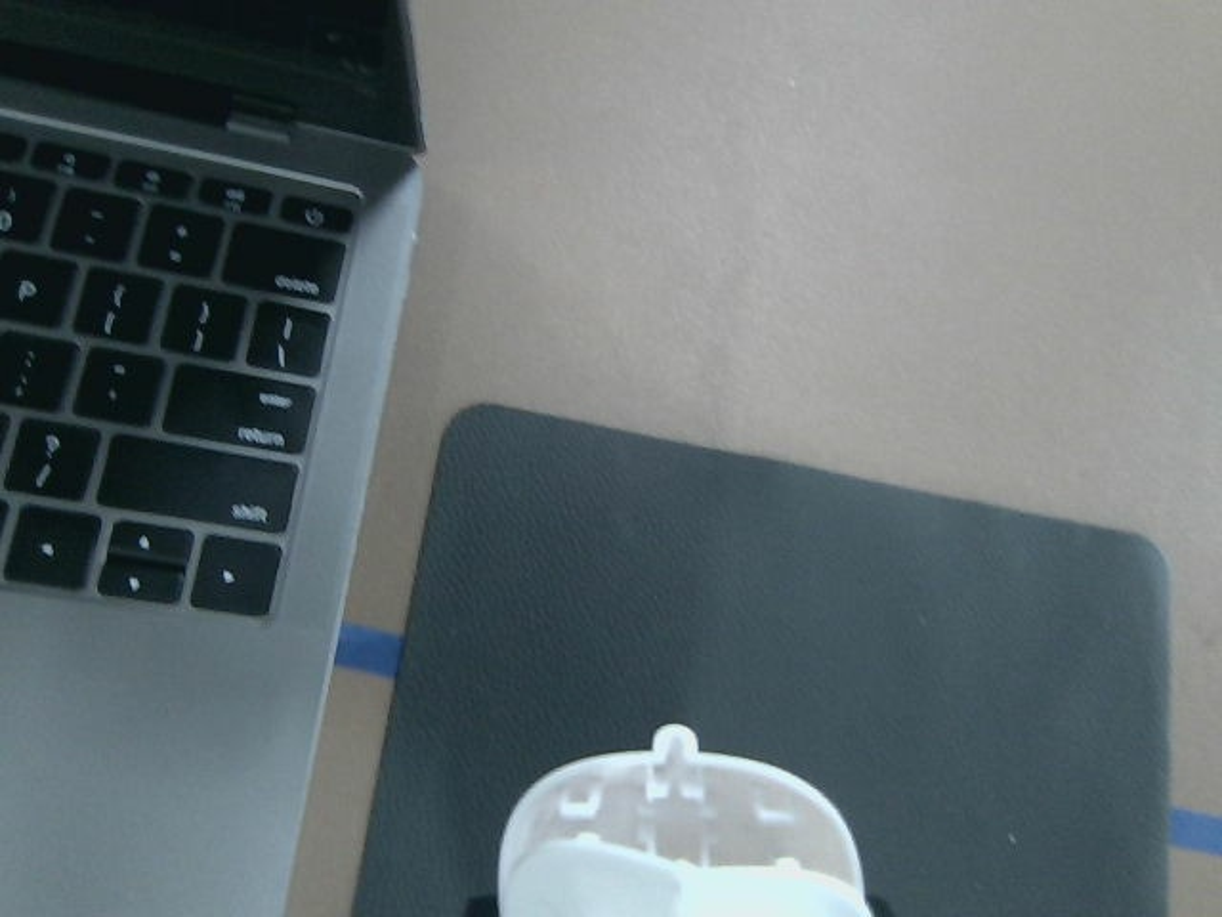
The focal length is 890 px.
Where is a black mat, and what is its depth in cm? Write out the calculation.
Location: (802, 591)
Endpoints: (400, 661), (1169, 661)
Apparent size = 1169 − 400 = 769 px
True size ≈ 20.8 cm
Distance from the camera = focal length × true size ÷ apparent size = 890 × 20.8 ÷ 769 = 24.1 cm
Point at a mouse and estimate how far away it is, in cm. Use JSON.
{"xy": [678, 843], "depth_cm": 14.7}
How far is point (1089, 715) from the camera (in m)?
0.238
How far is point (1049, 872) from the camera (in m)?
0.228
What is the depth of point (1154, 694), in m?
0.243
